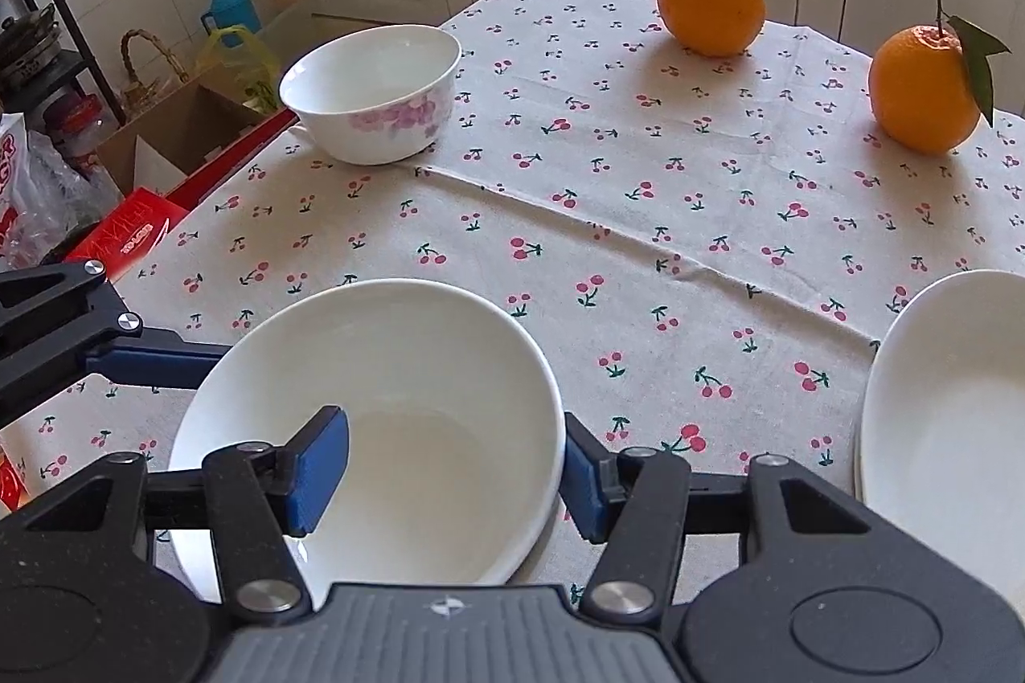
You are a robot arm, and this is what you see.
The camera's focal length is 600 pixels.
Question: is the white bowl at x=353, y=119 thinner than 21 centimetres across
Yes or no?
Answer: yes

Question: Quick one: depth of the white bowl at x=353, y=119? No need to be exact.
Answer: 31 centimetres

